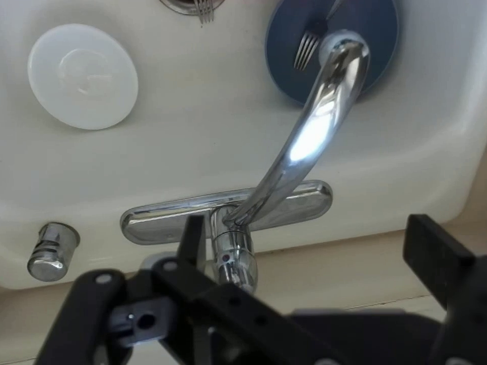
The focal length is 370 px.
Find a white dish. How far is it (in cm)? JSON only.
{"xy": [83, 82], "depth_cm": 49.7}
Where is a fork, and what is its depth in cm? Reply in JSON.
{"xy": [203, 15], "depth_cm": 50.3}
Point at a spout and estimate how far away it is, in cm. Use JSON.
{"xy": [341, 77], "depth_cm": 21.3}
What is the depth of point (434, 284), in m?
0.137
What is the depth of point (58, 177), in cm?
45.6
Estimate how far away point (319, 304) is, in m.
0.453
